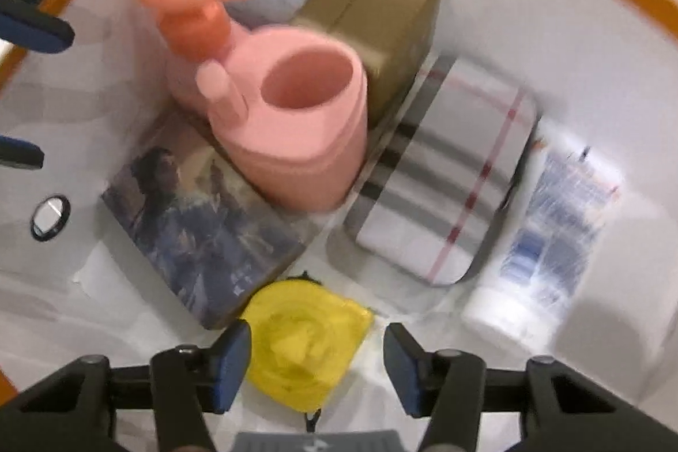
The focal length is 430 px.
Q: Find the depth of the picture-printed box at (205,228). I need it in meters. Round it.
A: Roughly 0.17 m from the viewpoint.
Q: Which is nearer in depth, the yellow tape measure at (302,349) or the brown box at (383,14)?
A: Going with the brown box.
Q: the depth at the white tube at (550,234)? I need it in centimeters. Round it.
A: About 18 cm from the camera.
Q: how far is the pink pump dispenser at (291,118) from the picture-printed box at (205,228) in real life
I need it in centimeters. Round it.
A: That's roughly 7 cm.
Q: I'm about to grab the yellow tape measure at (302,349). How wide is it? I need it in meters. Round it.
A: 0.05 m or so.
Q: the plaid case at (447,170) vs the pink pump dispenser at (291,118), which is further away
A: It's the plaid case.
